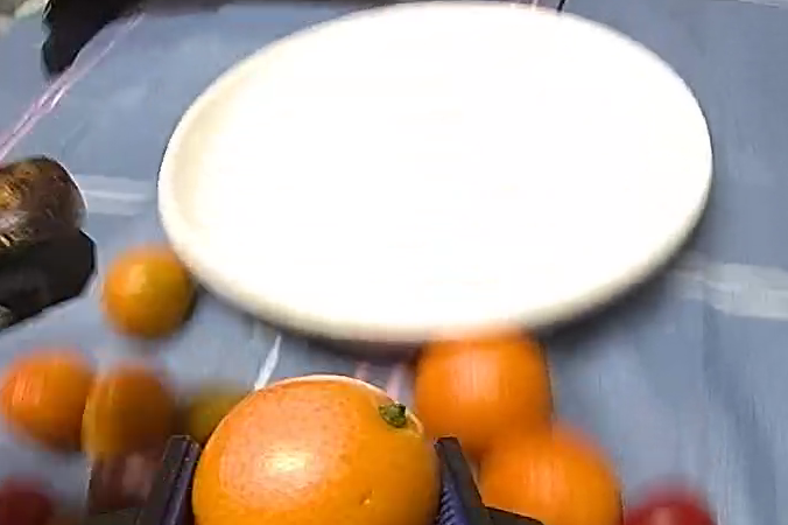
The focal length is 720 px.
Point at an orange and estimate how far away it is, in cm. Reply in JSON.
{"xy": [316, 494], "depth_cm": 9.7}
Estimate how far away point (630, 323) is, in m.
0.26
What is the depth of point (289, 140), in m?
0.38
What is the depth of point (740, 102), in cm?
34.0
